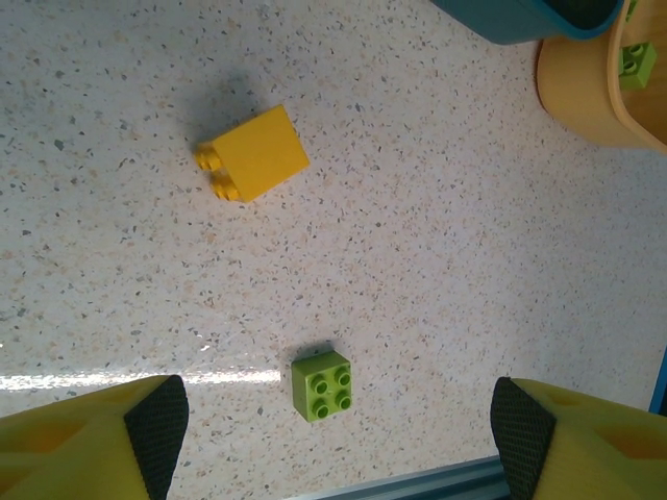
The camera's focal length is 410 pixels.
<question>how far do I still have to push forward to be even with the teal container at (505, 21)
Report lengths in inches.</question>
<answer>Approx. 8.4 in.</answer>
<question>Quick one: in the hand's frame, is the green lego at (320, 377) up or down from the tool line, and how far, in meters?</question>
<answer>The TCP, moving up or down in gripper coordinates to center on the green lego at (320, 377), needs to go 0.103 m down.</answer>
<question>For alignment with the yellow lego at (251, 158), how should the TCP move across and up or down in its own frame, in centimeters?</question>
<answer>You'd move 4.0 cm to the left and 2.6 cm up.</answer>
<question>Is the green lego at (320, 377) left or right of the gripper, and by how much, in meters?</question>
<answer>0.011 m to the left.</answer>
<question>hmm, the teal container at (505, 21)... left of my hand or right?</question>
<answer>Right.</answer>
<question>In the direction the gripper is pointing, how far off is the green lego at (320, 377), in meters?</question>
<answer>Around 0.111 m forward.</answer>
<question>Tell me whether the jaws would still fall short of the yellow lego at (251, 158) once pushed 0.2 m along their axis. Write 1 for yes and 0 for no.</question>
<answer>0</answer>
